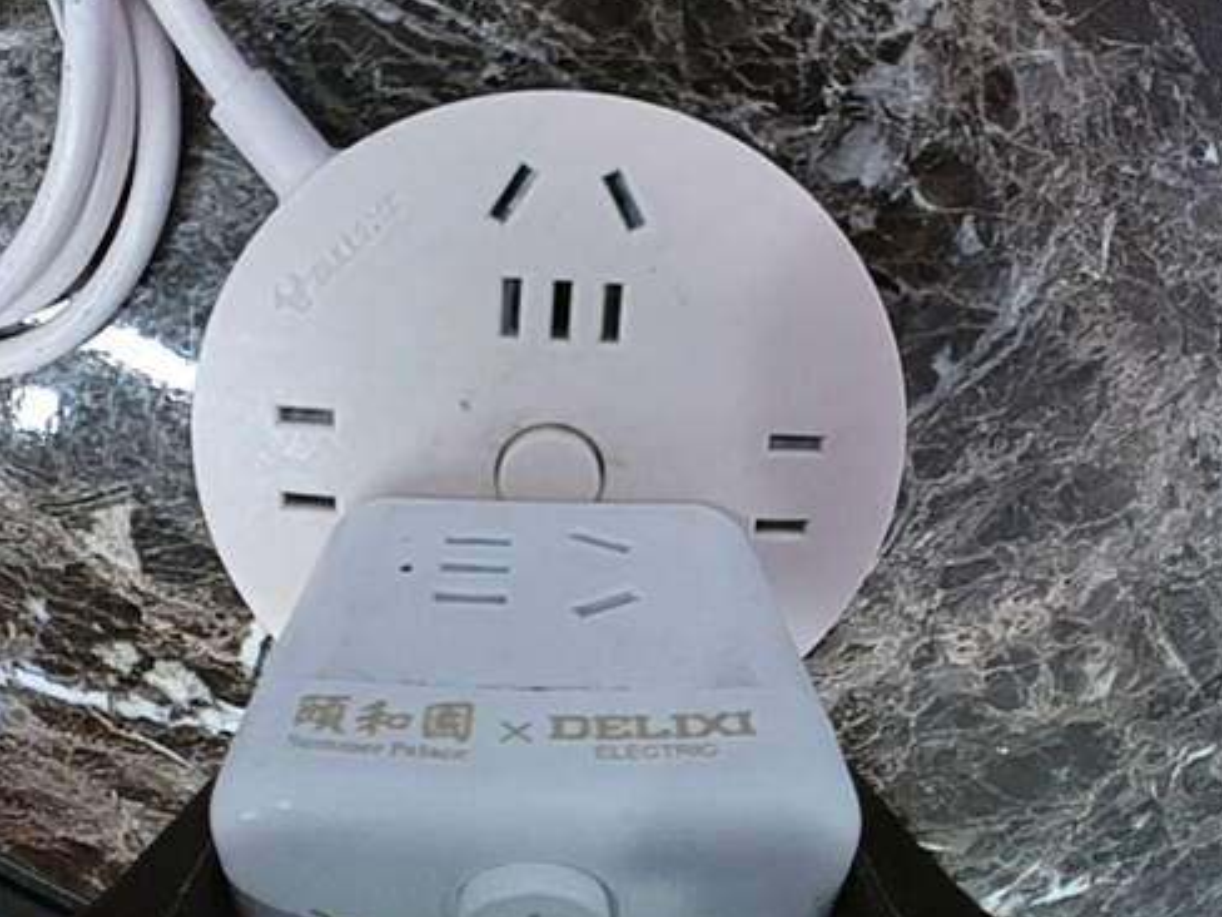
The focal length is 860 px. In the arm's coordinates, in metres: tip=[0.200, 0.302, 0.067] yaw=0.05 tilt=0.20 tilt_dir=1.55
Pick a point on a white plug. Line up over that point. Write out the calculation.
White plug: pixel (537, 727)
Spot straight below the gripper: (531, 561)
Gap right in the picture ≈ 0.000 m
Gap up in the picture ≈ 0.026 m (as if seen from straight overhead; perspective puts the point's pixel below the landing spot)
Picture right, in the arm's axes = (cos(yaw), sin(yaw)) = (cos(0.05), sin(0.05)) = (0.999, 0.050)
Picture up, in the arm's axes = (-sin(yaw), cos(yaw)) = (-0.050, 0.999)
Move = gap right × picture right + gap up × picture up = 0.000 × (0.999, 0.050) + 0.026 × (-0.050, 0.999) = (-0.001, 0.026) m
Target = tip + move = (0.200, 0.302) + (-0.001, 0.026) = (0.199, 0.328) m
Length of the move = √((-0.001)² + 0.026²) = 0.026 m
Lined up before moving (within 0.02 m)? 0.026 ≥ 0.02, so no
